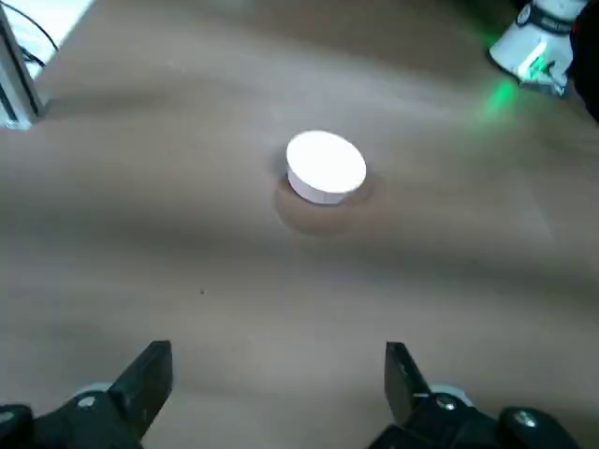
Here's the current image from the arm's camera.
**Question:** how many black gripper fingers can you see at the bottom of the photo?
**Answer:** two of them

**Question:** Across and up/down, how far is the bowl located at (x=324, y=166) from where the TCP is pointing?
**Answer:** 0.03 m right, 0.09 m up.

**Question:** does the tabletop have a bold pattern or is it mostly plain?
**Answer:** it's mostly plain and smooth, with soft, blurry reflections on it.

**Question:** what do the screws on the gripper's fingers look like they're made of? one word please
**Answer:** metal

